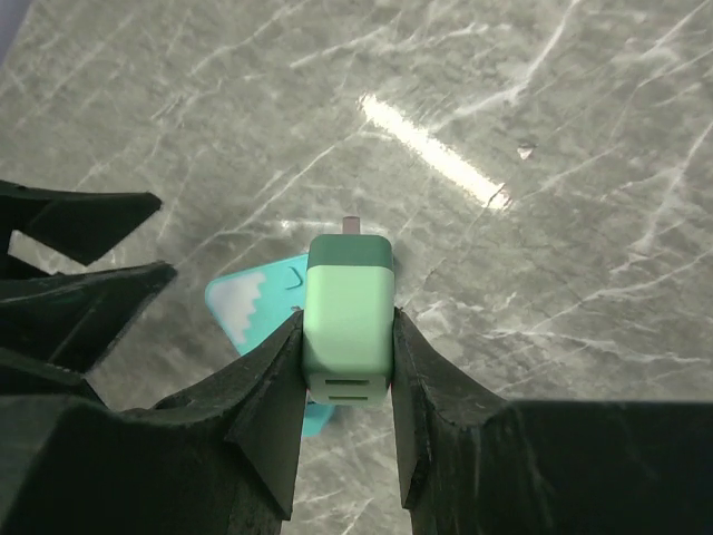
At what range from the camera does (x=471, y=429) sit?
3.3cm

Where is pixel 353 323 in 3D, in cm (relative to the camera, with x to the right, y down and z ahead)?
(-0.3, 1.6, 12.2)

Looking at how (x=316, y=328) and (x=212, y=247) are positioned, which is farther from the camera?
(x=212, y=247)

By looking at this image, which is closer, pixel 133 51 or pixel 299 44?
pixel 299 44

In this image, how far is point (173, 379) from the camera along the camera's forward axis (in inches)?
15.69

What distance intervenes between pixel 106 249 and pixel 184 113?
0.147 meters

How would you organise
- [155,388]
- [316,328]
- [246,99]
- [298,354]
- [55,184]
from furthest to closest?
[55,184] → [155,388] → [246,99] → [316,328] → [298,354]

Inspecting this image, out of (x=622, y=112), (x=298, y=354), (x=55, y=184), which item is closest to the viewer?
(x=298, y=354)

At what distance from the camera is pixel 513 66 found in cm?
29.6

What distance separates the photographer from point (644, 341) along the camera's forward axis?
0.889 ft

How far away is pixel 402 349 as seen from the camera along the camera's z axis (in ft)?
0.353

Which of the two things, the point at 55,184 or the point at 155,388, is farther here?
the point at 55,184

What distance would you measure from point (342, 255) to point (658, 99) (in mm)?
251

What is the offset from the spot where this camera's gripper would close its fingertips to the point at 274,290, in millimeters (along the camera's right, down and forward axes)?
(-59, -1, 163)

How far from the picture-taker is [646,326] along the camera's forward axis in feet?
0.887

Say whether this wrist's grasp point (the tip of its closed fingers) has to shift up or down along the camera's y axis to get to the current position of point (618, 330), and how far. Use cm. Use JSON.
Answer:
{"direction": "down", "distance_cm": 2.3}

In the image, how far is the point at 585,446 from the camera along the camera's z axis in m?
0.032

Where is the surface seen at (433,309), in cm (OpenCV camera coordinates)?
(5.0, 3.2, 31.6)

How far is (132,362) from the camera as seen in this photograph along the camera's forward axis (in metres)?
0.416

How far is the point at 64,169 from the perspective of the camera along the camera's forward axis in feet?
1.462

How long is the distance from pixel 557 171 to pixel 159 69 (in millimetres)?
356

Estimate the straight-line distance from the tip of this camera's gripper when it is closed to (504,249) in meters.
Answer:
0.183

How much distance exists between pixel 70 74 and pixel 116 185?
0.133 m

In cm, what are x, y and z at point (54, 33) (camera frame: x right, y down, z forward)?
(-32.1, -23.9, 44.8)

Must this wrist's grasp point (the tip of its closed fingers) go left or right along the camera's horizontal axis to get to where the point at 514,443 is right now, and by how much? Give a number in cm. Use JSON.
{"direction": "right", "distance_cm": 1.7}

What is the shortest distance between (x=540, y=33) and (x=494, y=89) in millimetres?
45

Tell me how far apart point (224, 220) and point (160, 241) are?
2.87 inches
